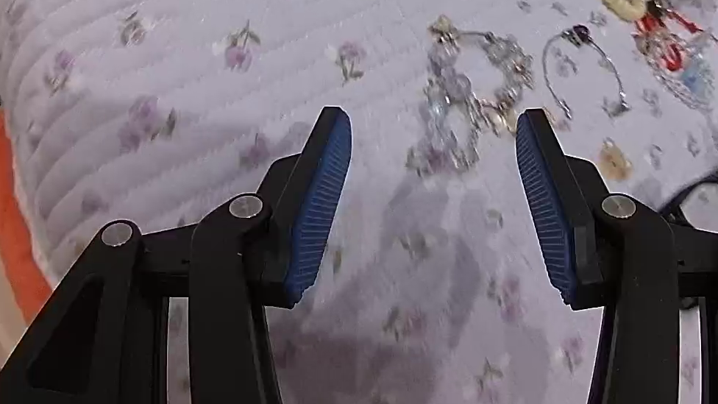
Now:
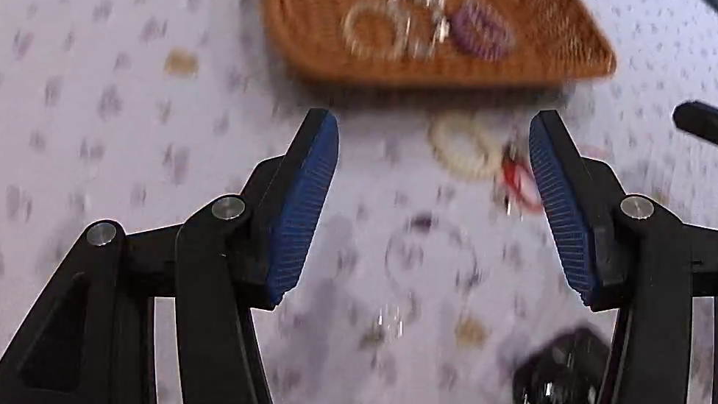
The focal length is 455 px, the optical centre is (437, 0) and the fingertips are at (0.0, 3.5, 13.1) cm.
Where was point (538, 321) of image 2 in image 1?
[669, 174]
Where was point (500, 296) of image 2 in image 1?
[640, 135]
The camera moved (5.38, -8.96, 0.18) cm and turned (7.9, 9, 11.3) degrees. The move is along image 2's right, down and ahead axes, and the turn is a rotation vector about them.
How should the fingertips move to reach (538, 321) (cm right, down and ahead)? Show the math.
Match in image 1: (669, 174)
Lens distortion: too large to triangulate
Depth by eye ~ 21.9 cm
Right of the camera ~ 6.1 cm
Down from the camera ~ 19.3 cm
From the fingertips = (right, down, depth) - fingertips = (6.1, 19.3, 21.9) - (0.0, 3.5, 13.1) = (6.1, 15.8, 8.8) cm
Between the fingers? no
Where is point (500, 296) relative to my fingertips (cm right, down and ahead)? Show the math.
Match in image 1: (640, 135)
Lens distortion: too large to triangulate
Depth by eye ~ 22.5 cm
Right of the camera ~ 3.7 cm
Down from the camera ~ 17.4 cm
From the fingertips = (right, down, depth) - fingertips = (3.7, 17.4, 22.5) - (0.0, 3.5, 13.1) = (3.7, 13.9, 9.4) cm
Between the fingers? no
